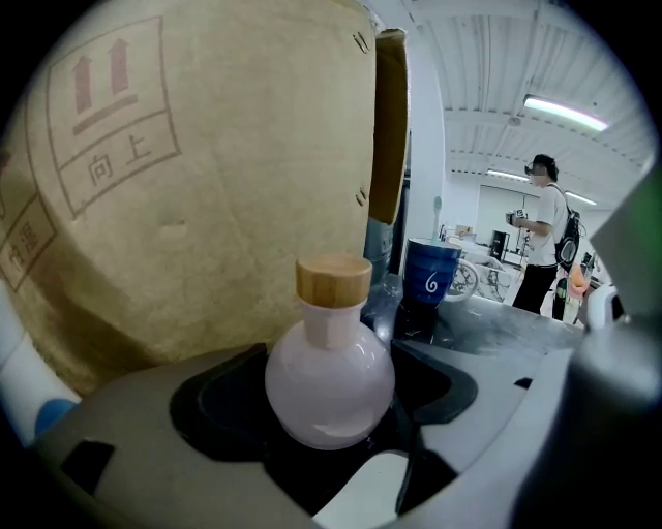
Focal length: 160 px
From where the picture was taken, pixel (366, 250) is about 80.4 cm away.
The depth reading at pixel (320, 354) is 7.1 cm.
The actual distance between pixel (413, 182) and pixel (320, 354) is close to 134.1 cm.
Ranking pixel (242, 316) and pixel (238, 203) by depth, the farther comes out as pixel (242, 316).
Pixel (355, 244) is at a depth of 16.1 cm.
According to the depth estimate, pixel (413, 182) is 102.9 cm from the camera.
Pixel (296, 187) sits 8.3 cm from the camera.
